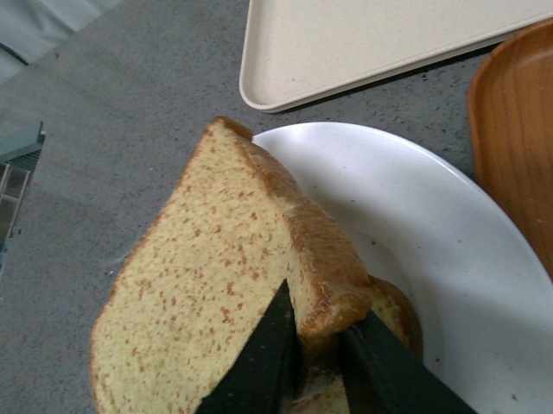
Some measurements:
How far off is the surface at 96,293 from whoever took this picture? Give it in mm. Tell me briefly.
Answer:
Somewhere near 298 mm.
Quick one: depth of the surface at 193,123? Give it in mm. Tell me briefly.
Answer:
286 mm, roughly.
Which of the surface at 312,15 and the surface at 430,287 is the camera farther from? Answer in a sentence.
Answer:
The surface at 312,15 is the farther one.
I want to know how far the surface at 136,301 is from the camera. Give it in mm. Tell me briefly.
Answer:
Looks like 158 mm.
